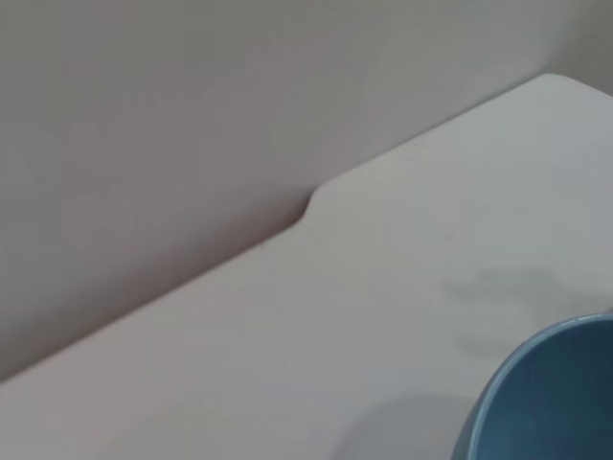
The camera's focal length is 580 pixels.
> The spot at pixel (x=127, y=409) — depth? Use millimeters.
311 millimeters, roughly.
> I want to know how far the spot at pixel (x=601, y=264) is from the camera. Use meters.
I'd say 0.428 meters.
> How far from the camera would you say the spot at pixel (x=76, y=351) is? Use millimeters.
It's 337 millimeters away.
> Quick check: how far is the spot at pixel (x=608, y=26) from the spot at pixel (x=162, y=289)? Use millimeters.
621 millimeters
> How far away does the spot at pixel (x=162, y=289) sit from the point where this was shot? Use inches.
The camera is 15.5 inches from the spot at pixel (x=162, y=289).
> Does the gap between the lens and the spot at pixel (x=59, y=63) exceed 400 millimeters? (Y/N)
N
